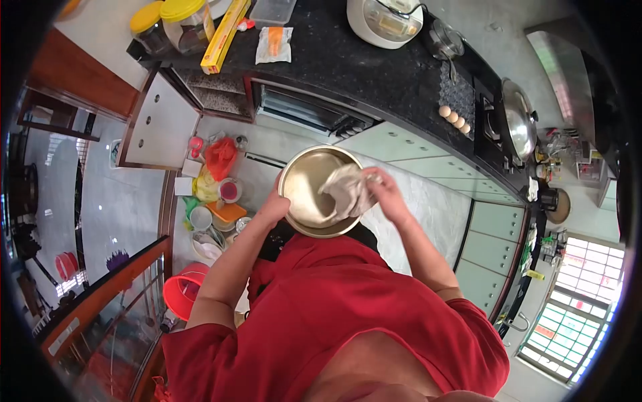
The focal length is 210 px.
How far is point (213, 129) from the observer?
1131mm

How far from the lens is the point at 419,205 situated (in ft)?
5.245

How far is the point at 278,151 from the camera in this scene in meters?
1.314

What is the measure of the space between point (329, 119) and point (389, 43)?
1.663ft

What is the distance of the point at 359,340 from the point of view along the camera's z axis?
0.172 meters

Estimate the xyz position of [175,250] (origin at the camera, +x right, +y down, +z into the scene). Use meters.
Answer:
(-0.989, 0.367, 1.150)

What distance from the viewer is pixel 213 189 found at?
1094 mm

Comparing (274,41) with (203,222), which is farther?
(203,222)

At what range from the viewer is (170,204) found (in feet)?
3.703

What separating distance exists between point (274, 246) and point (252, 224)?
10.6 centimetres

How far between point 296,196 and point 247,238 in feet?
0.615

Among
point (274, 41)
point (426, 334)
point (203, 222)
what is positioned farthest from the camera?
point (203, 222)

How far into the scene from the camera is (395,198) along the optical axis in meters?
0.384

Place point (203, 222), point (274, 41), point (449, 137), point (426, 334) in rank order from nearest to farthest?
point (426, 334)
point (274, 41)
point (449, 137)
point (203, 222)

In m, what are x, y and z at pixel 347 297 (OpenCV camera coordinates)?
(0.032, 0.109, 0.207)

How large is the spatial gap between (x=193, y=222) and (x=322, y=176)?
94.0 cm

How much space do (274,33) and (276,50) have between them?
6.5cm

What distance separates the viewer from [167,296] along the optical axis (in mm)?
895

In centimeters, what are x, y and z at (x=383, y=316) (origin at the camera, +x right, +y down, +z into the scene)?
(6.8, 12.4, 18.1)

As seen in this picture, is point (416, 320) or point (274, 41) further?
point (274, 41)

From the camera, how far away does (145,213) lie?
42.65 inches

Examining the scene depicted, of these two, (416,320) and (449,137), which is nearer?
(416,320)

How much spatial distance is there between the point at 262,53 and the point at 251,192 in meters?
0.908
